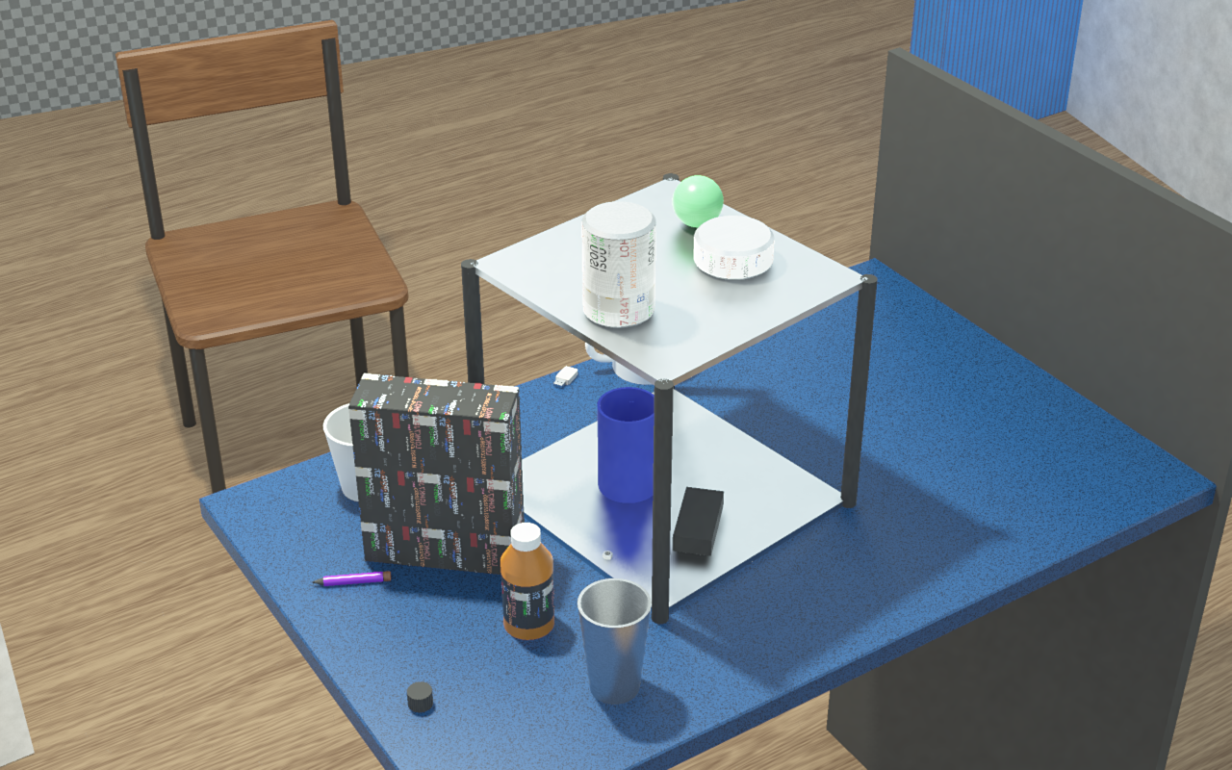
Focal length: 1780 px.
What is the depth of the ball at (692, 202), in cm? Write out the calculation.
True size ≈ 5.5 cm
Edges: (675, 211), (719, 188)
Apparent size = √((719 − 675)² + (211 − 188)²) = 50 px
Depth = focal length × true size / apparent size = 1780 × 5.5 / 50 = 195.8 cm
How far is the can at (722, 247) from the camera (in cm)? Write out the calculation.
True size ≈ 8.3 cm
Edges: (694, 247), (773, 247)
Apparent size = 773 − 694 = 79 px
Depth = focal length × true size / apparent size = 1780 × 8.3 / 79 = 187.0 cm
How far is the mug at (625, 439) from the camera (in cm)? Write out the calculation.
True size ≈ 13.2 cm
Edges: (625, 387), (625, 502)
Apparent size = 502 − 387 = 115 px
Depth = focal length × true size / apparent size = 1780 × 13.2 / 115 = 204.3 cm
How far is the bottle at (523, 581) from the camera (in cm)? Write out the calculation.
True size ≈ 5.3 cm
Edges: (502, 582), (553, 580)
Apparent size = √((553 − 502)² + (582 − 580)²) = 51 px
Depth = focal length × true size / apparent size = 1780 × 5.3 / 51 = 185.0 cm
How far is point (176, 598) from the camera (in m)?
3.349
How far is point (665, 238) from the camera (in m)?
1.963
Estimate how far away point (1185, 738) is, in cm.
304.8
